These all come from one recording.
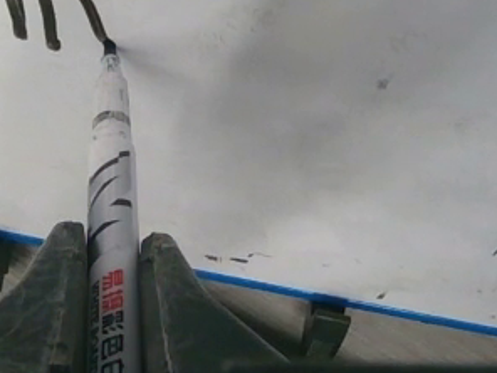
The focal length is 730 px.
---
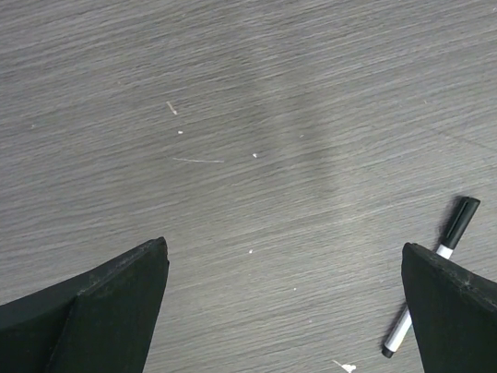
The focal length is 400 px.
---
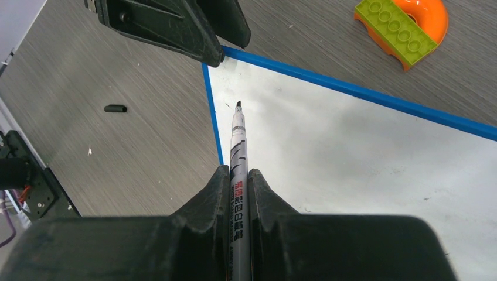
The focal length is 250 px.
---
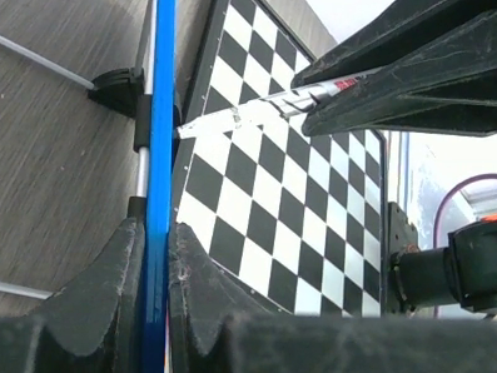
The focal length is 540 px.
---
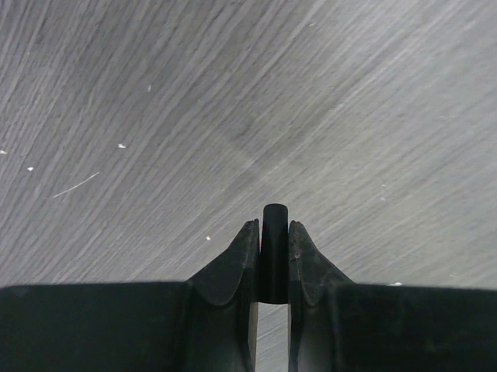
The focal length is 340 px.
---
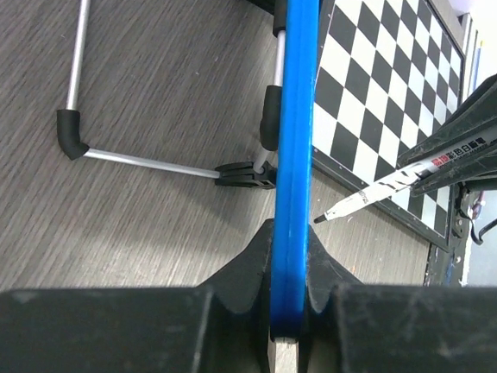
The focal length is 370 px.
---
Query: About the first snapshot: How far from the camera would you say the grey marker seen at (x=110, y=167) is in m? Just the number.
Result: 0.145
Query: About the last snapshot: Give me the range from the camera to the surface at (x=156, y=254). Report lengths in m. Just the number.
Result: 0.234
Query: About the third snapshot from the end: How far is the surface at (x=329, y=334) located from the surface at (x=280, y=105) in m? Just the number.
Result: 0.176
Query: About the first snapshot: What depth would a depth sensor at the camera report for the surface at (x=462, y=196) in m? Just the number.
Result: 0.206
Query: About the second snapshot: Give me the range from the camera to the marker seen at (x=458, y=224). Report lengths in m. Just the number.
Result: 0.279
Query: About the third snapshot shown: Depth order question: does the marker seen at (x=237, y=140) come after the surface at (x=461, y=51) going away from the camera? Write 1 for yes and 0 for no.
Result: 0
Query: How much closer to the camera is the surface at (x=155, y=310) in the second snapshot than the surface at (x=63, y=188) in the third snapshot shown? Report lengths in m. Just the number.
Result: 0.353
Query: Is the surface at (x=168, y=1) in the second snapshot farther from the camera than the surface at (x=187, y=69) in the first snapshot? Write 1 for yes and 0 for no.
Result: 1
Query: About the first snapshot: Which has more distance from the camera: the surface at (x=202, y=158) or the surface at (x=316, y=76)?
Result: surface at (x=202, y=158)
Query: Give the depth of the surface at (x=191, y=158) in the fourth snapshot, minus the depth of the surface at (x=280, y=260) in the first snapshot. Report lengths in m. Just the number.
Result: 0.140
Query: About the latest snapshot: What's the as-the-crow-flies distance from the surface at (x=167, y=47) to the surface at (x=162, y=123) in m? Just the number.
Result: 0.050
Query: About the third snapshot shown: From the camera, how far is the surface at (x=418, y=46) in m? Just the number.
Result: 0.281
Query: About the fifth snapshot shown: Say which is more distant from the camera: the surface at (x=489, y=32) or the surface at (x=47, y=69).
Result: surface at (x=47, y=69)
